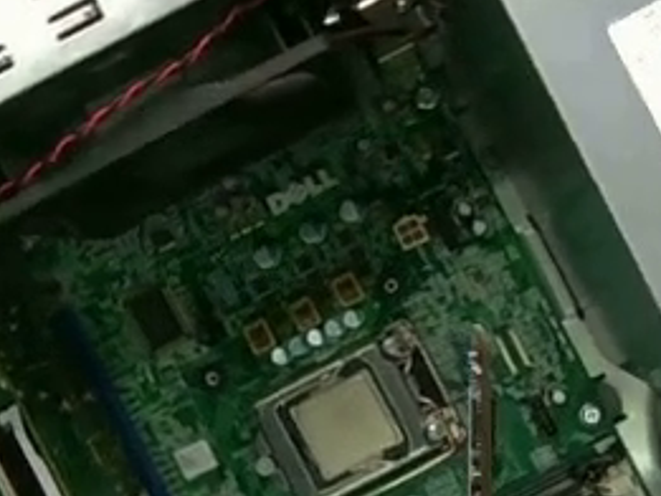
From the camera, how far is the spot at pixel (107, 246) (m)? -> 0.382 meters
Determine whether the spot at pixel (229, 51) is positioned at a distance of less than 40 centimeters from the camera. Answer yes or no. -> Yes
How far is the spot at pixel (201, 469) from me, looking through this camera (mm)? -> 377 millimeters
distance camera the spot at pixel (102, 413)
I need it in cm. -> 36.0 centimeters
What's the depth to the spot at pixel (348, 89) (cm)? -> 30.7 centimeters
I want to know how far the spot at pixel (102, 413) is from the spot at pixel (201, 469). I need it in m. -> 0.043 meters
